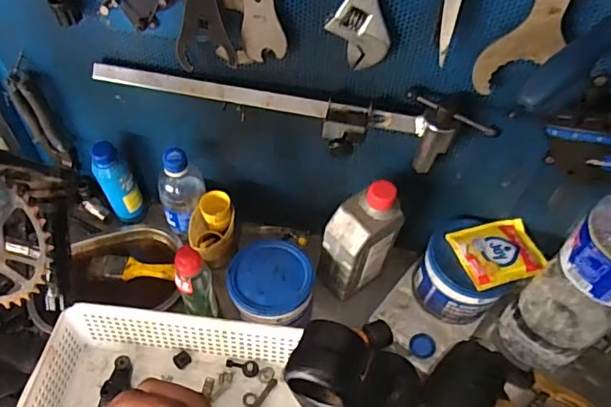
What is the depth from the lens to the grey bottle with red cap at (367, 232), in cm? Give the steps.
Edge pixels: (389, 180), (336, 296)
Real span across the line of sight ≈ 15.6 cm
Span in pixels = √((389 - 336)² + (296 - 180)²) = 128 px
Focal length ≈ 520 px
Depth = focal length · real span / span in pixels = 520 · 15.6 / 128 = 63.4 cm
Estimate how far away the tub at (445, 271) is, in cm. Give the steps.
Edge pixels: (461, 215), (461, 324)
Real span across the line of sight ≈ 13.8 cm
Span in pixels = 324 - 215 = 109 px
Depth = focal length · real span / span in pixels = 520 · 13.8 / 109 = 65.8 cm
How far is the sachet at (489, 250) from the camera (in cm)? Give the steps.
Edge pixels: (459, 264), (534, 243)
Real span across the line of sight ≈ 9.3 cm
Span in pixels = √((534 - 459)² + (264 - 243)²) = 78 px
Depth = focal length · real span / span in pixels = 520 · 9.3 / 78 = 62.0 cm
